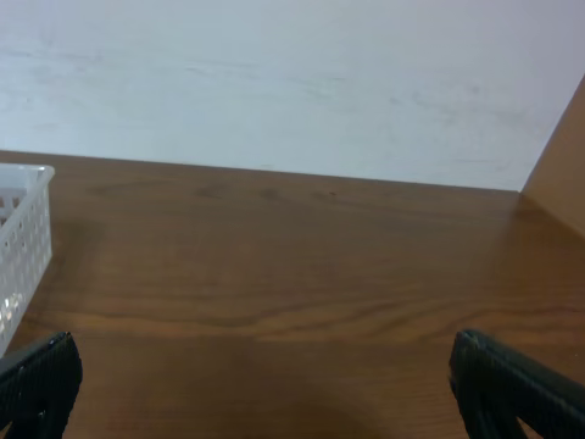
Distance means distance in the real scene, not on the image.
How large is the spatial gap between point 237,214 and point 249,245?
0.070 metres

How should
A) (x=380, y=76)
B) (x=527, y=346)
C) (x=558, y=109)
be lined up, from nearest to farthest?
(x=527, y=346)
(x=380, y=76)
(x=558, y=109)

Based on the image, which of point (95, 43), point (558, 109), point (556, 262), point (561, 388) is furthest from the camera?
point (558, 109)

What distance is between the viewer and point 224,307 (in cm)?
35.1

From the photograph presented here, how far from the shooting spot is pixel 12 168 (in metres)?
0.317

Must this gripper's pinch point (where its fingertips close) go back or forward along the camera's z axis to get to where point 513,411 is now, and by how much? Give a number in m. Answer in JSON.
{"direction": "back", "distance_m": 0.017}

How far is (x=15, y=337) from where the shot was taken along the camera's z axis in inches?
11.03

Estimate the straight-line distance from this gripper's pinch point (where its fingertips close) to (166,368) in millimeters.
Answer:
222

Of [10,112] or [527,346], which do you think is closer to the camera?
[527,346]

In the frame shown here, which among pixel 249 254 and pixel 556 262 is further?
pixel 556 262

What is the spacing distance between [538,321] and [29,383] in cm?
45.7

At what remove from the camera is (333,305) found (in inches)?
14.96

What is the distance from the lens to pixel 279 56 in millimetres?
542

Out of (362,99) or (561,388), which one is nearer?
(561,388)

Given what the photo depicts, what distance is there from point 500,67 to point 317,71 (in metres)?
0.272

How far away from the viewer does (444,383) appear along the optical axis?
323 mm

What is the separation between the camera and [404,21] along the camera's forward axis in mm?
544

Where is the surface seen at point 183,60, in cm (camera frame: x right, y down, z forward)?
(-14.8, -21.6, 52.2)

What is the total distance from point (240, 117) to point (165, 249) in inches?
10.04

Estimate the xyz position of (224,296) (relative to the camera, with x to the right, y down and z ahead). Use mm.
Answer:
(-63, 72, 364)

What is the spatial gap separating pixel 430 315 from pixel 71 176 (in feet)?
1.556

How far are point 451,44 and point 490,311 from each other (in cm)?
37.3

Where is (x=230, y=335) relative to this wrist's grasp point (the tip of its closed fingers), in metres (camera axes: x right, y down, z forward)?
(-0.043, 0.062, 0.230)

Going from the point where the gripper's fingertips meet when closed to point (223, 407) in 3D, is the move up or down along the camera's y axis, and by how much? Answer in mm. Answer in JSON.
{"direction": "down", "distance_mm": 95}

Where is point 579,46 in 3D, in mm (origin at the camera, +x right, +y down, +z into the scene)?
(411, -249, 603)

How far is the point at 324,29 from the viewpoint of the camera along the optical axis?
532 millimetres

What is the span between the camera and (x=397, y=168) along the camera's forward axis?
66.8 cm
